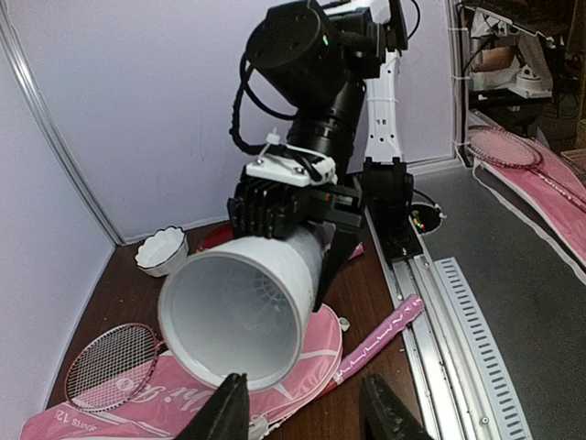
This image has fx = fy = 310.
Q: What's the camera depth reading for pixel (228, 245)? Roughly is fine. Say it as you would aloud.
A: Thirteen centimetres
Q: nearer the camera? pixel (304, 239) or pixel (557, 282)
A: Pixel (304, 239)
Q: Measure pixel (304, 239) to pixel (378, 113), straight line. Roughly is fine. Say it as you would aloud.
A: Thirty-five centimetres
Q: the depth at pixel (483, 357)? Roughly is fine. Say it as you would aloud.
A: Thirty-four centimetres
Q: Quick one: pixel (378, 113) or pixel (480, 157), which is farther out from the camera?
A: Pixel (480, 157)
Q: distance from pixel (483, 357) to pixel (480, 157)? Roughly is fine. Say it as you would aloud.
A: Fifty centimetres
